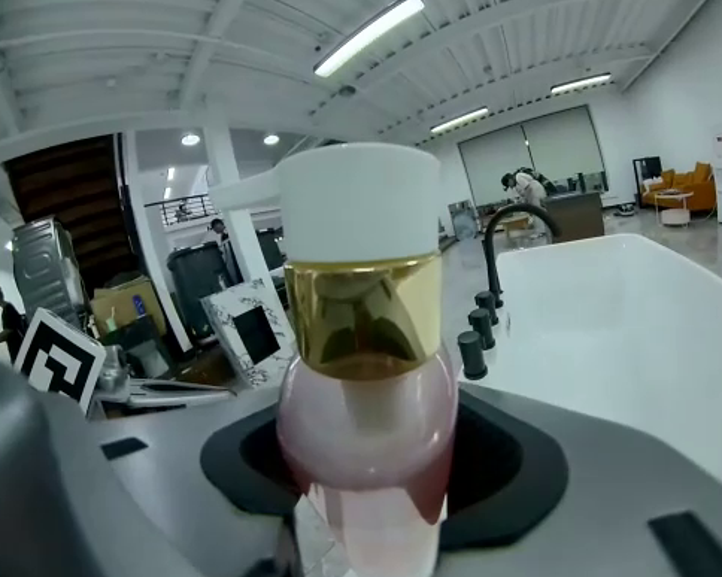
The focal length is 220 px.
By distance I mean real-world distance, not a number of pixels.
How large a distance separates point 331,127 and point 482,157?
3772mm

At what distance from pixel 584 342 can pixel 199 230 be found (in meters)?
9.177

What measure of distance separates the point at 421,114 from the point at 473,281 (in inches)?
145.84

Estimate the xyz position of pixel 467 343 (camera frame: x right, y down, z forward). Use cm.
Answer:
(18.4, 9.8, 36.4)

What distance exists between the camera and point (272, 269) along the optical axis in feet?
9.242

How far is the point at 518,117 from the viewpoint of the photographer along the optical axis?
3.753 m

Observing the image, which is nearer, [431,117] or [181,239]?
[431,117]

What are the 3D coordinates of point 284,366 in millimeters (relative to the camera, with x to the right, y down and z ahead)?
(-692, 694, 1953)

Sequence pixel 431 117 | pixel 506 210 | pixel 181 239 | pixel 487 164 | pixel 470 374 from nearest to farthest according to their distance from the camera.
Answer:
pixel 470 374 < pixel 506 210 < pixel 431 117 < pixel 487 164 < pixel 181 239

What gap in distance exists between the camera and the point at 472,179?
16.352 feet

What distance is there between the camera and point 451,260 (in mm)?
3872

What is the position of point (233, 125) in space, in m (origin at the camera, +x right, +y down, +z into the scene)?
(-1.640, -1.994, 2.277)

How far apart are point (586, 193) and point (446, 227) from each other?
15.060ft

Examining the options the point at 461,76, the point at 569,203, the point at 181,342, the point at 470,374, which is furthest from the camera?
the point at 461,76

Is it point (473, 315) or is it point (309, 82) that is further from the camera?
point (309, 82)

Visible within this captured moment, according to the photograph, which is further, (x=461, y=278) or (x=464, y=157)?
(x=464, y=157)

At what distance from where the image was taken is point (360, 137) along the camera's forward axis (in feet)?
13.167

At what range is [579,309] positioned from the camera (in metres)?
0.829

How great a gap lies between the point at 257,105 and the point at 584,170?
6.574 meters

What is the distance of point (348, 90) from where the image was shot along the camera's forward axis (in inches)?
81.95

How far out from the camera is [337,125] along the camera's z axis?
347.3 cm

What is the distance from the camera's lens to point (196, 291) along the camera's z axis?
84.90 inches

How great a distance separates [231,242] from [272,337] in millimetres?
1196
